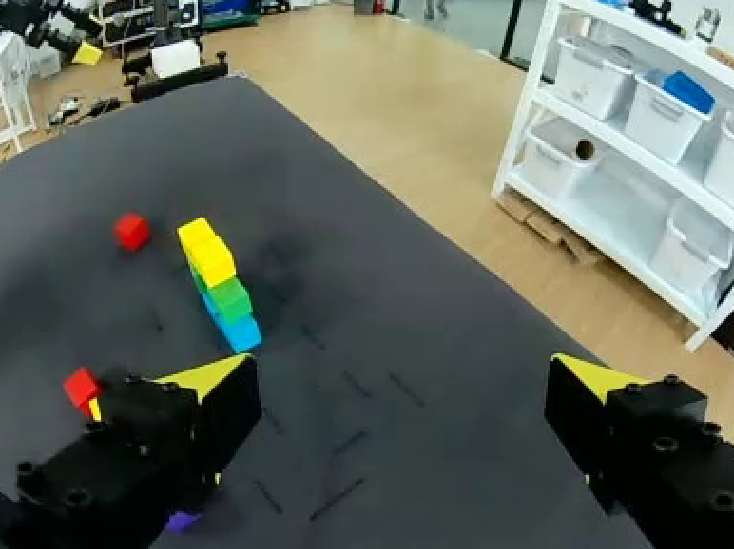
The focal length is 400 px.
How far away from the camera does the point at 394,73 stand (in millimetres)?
2584

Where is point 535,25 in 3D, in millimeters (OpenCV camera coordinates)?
(1359, -2042, 2643)

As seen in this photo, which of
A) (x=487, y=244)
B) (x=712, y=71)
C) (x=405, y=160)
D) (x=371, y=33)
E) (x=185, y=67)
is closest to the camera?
(x=712, y=71)

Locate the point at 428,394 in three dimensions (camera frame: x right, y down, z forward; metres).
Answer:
(0.056, 0.115, 0.369)

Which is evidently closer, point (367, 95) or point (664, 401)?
point (664, 401)

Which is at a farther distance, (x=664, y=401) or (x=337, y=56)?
(x=337, y=56)

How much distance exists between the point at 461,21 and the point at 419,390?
3.847 metres

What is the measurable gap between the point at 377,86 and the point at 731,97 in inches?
81.95

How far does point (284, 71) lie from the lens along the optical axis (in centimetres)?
249.0

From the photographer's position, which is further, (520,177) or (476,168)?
(476,168)

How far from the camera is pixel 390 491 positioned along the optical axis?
30.6 cm

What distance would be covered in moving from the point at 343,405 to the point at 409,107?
7.329ft

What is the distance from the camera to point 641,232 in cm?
139.8

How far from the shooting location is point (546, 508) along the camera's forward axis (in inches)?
11.46

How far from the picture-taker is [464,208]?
5.556 feet

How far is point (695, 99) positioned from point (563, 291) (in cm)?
88.4

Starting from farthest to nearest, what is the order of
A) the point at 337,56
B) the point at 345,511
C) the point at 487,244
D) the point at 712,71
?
the point at 337,56 → the point at 487,244 → the point at 712,71 → the point at 345,511

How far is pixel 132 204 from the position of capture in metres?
0.504

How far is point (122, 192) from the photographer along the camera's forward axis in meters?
0.516

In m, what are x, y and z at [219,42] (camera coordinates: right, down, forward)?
(-1.321, -1.901, 2.847)

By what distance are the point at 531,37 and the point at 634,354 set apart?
9.191 ft

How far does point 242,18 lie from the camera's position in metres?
3.048

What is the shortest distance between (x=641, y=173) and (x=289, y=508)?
6.346 ft
